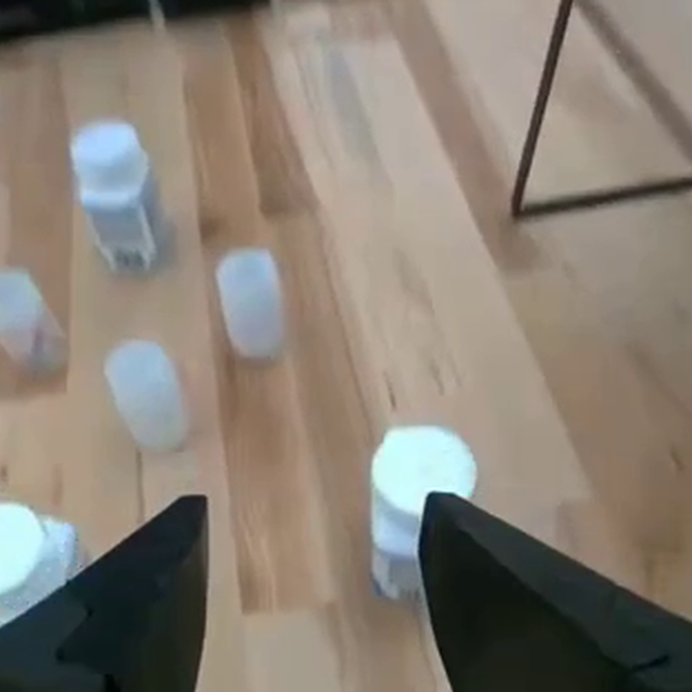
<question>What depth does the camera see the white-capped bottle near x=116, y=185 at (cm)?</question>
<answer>about 41.5 centimeters</answer>
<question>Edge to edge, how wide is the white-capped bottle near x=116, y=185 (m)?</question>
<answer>about 0.045 meters</answer>
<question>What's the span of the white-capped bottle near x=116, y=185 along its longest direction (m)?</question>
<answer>about 0.092 meters</answer>
